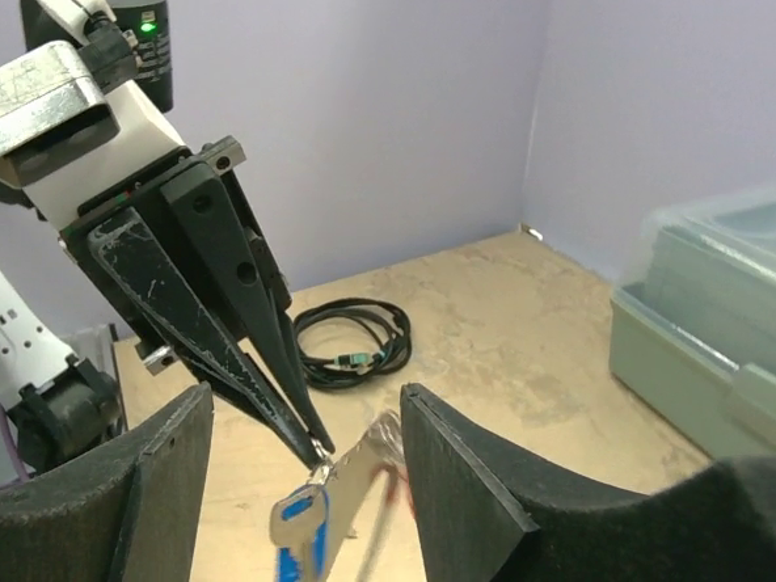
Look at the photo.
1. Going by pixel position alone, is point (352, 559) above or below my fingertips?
Below
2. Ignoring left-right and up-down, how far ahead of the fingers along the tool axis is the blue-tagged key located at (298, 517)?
About 1.6 cm
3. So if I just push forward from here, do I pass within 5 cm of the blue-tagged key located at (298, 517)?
No
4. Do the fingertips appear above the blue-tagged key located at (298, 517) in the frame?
Yes
